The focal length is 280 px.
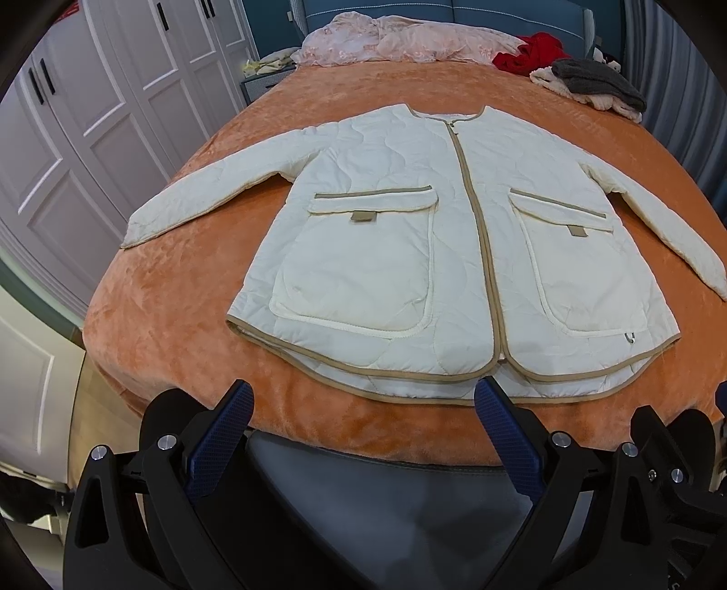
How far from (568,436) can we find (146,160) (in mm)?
1527

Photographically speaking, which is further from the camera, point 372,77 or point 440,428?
point 372,77

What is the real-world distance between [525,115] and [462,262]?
23.44 inches

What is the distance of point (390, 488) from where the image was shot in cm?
21.3

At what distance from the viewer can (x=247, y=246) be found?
354 mm

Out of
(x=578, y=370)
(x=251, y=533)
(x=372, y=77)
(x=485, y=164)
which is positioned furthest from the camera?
(x=372, y=77)

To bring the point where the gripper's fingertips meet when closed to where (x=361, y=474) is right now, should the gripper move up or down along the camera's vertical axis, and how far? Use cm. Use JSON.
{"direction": "down", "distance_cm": 12.0}

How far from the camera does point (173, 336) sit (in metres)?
0.286

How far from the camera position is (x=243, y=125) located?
2.108 ft

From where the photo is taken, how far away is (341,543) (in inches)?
7.35

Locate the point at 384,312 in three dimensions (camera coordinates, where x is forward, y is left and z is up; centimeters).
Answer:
(24.8, -1.7, -0.7)

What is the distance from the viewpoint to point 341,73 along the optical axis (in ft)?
2.826

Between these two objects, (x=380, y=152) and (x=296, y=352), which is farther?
(x=380, y=152)

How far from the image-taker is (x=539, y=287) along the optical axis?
24.2 centimetres

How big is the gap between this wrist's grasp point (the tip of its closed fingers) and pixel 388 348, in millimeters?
103

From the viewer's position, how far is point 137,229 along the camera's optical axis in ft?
1.358

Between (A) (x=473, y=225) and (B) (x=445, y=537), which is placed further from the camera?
(A) (x=473, y=225)

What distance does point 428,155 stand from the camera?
0.391m

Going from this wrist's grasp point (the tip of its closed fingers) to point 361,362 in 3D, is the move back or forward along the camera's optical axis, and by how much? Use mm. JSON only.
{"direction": "forward", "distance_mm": 99}

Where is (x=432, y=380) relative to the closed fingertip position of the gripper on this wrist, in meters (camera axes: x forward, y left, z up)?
(0.082, -0.054, -0.025)

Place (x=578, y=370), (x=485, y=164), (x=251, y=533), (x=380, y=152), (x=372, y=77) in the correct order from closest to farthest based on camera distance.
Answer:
(x=251, y=533) → (x=578, y=370) → (x=485, y=164) → (x=380, y=152) → (x=372, y=77)

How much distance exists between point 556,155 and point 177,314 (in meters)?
0.642

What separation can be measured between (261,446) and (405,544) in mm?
170

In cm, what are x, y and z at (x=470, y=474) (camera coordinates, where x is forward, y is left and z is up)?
(20.8, -9.6, -15.3)

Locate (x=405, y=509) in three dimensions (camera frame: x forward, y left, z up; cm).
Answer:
(20.0, -3.7, -18.2)

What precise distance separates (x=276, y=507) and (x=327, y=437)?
93 millimetres

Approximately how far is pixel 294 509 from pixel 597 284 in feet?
1.270
